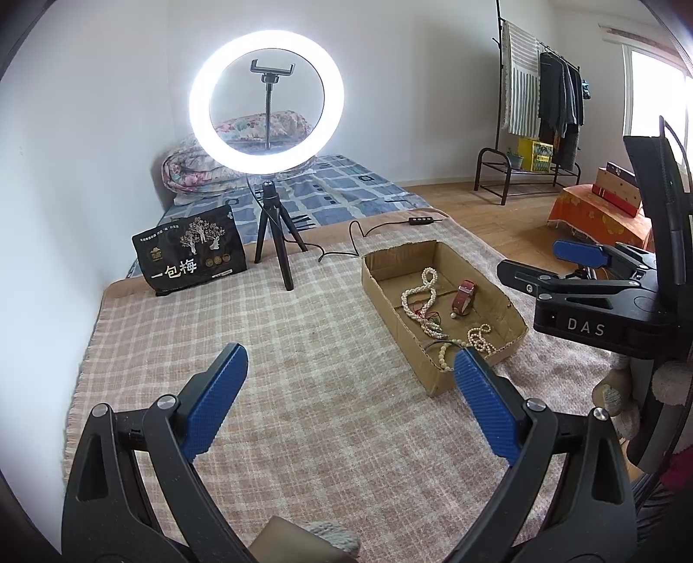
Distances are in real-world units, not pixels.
How far from point (451, 441) is point (168, 335)? 468 mm
By what amount is point (168, 335) deeper than point (451, 376)? 114 mm
Give the 3D distance separating point (402, 393) and point (451, 376). 69 mm
Which is the more faraway one, point (545, 288) or point (451, 441)? point (451, 441)
which is deeper point (304, 315) or point (402, 393) point (304, 315)
In this picture, how far from the camera is point (529, 332)? 367 mm
Judging from the image, how far is point (304, 315) from point (529, 332)? 385 mm
